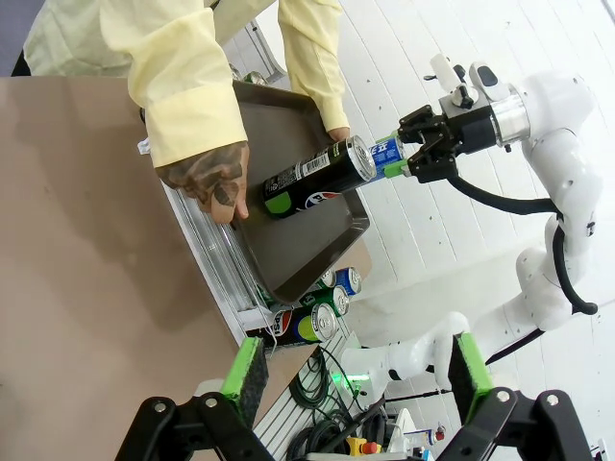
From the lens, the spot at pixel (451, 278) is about 1.90 m away.
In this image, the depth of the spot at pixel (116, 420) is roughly 0.31 m.
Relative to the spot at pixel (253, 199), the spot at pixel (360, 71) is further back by 1.38 m.
